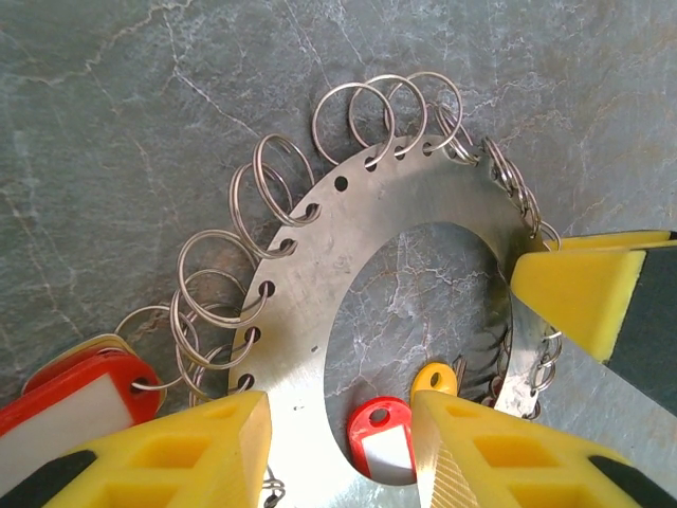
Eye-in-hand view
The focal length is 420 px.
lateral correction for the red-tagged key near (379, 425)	Right.
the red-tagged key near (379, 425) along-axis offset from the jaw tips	0.03 m.
